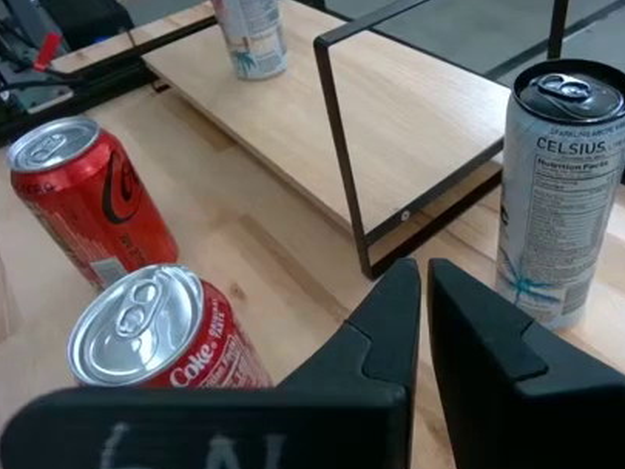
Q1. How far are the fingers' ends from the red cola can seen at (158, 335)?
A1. 132 mm.

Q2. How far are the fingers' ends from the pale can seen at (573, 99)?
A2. 144 mm.

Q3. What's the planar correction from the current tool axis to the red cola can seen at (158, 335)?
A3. Left by 97 mm, then down by 61 mm.

